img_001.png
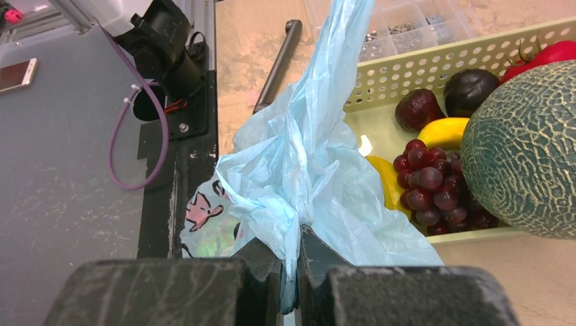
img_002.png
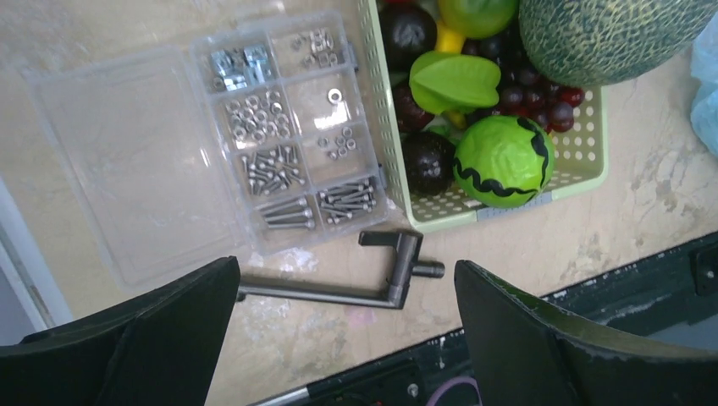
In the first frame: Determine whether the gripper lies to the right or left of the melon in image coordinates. left
